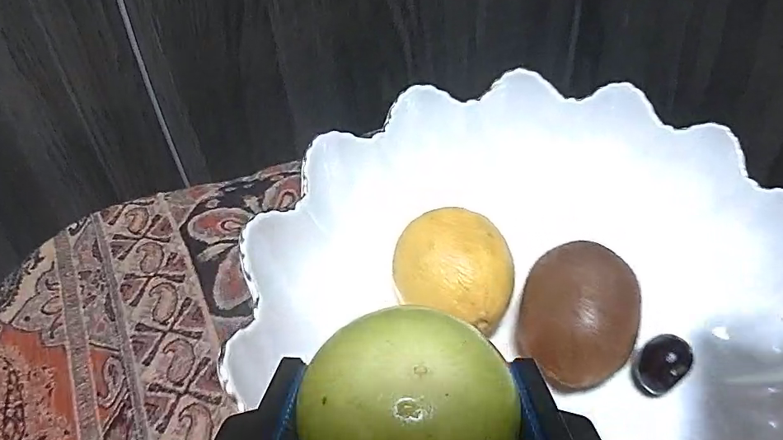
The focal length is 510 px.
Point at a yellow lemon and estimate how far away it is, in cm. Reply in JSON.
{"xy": [452, 269], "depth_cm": 20.8}
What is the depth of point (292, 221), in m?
0.223
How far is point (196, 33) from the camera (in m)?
0.339
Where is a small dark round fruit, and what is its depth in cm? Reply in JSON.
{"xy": [660, 362], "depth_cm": 20.0}
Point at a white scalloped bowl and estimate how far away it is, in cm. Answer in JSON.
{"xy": [725, 176], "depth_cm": 24.1}
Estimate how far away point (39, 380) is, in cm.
22.6
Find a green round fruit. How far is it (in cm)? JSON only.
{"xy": [407, 415], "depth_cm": 8.6}
